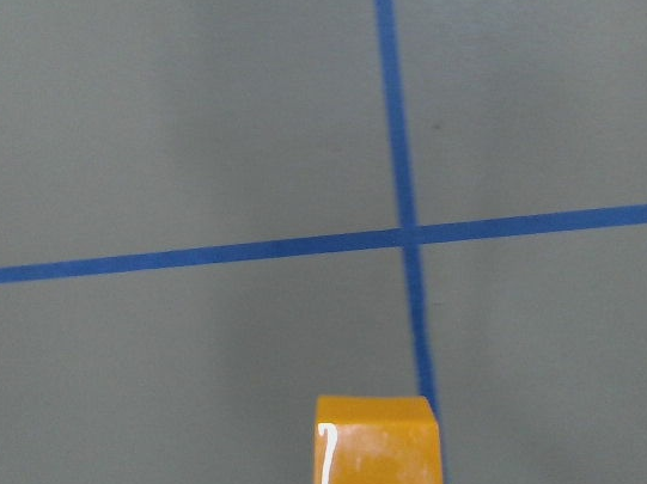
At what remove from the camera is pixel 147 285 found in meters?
0.33

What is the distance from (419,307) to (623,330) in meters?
0.10

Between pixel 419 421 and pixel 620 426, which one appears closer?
pixel 419 421

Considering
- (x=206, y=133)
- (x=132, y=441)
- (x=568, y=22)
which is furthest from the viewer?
(x=132, y=441)

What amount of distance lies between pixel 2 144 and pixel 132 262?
109mm

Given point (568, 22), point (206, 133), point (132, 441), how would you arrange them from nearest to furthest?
point (568, 22) → point (206, 133) → point (132, 441)

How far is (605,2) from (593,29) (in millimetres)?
14

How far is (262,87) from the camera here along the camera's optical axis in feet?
1.01

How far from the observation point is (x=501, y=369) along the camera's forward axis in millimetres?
297

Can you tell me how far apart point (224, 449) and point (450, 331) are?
150 mm

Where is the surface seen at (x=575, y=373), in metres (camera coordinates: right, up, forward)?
(0.133, -0.069, 0.291)

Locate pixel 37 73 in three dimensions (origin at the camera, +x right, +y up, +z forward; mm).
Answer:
(-170, 100, 330)

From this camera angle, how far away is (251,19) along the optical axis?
1.004 feet

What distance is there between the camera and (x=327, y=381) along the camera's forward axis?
0.31 meters

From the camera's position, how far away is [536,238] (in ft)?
0.95

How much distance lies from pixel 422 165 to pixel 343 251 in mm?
63

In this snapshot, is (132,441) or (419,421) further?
(132,441)

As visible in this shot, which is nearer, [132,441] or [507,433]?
[507,433]

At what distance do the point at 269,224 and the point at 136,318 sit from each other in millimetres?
99

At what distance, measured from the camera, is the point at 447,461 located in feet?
1.00

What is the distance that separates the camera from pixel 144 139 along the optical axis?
321mm

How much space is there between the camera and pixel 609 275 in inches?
11.20

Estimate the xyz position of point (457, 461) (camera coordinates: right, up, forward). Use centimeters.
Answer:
(7.4, -12.1, 30.4)
